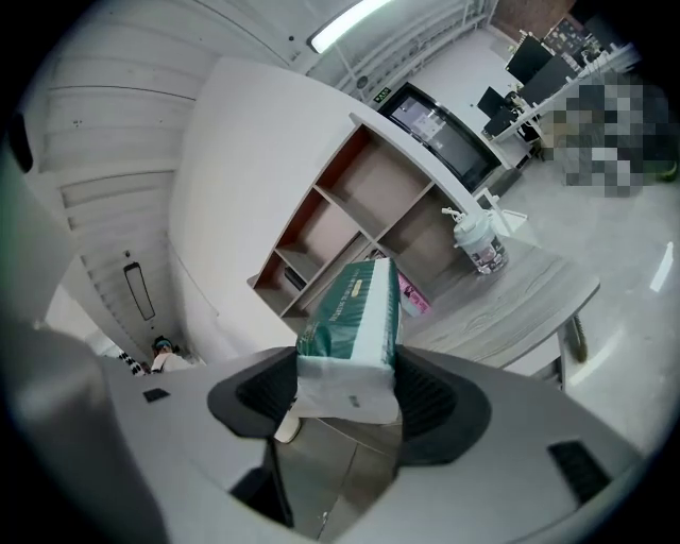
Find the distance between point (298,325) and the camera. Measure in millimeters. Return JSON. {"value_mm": 820}
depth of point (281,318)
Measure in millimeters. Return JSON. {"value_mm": 784}
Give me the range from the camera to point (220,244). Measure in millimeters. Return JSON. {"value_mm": 975}
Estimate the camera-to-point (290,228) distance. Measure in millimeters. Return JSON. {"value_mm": 613}
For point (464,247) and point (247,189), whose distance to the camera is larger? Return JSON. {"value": "point (247,189)"}
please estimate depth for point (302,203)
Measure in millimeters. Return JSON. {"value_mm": 529}
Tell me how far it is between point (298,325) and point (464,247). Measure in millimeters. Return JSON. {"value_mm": 806}
